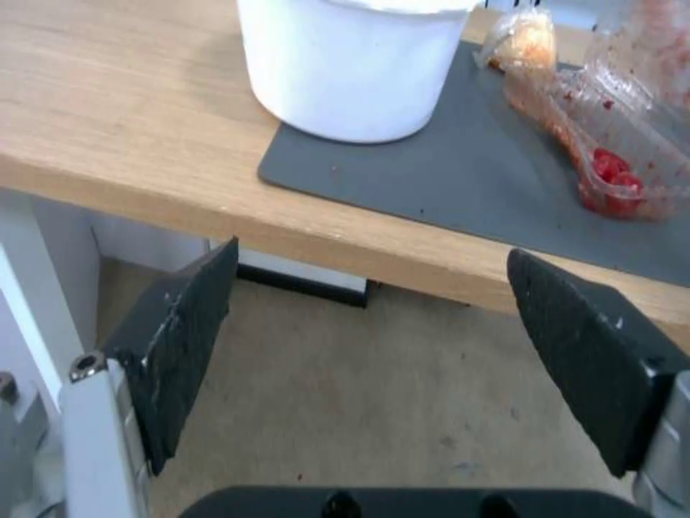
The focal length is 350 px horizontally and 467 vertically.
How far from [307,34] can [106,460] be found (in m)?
0.243

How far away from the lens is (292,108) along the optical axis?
29.8 centimetres

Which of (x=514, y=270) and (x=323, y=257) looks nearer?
(x=514, y=270)

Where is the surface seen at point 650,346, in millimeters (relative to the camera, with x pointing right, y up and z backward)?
(67, -14, -77)

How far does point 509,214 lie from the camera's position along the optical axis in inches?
10.91

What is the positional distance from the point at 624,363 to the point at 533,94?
370 mm

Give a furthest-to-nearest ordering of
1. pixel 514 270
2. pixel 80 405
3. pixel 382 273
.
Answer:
pixel 382 273
pixel 514 270
pixel 80 405

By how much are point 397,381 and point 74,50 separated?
98.5cm

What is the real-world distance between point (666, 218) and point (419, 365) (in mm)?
912

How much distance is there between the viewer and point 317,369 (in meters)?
1.108

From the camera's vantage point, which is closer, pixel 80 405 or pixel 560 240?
pixel 80 405

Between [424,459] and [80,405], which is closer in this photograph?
[80,405]

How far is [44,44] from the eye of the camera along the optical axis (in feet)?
1.190

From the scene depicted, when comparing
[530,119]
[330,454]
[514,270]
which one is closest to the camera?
[514,270]

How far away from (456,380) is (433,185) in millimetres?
959

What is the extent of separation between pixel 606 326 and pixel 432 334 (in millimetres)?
1190

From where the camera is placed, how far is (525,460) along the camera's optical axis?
3.350ft

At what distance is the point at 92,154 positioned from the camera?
27.1 centimetres

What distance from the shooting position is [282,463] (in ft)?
3.102

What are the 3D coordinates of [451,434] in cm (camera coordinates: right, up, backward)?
(31.4, -38.6, -103.8)

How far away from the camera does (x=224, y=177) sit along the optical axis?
10.67 inches

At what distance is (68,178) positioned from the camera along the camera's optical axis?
0.262 metres

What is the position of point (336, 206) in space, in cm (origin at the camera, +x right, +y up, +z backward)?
(-0.7, 3.1, -26.8)
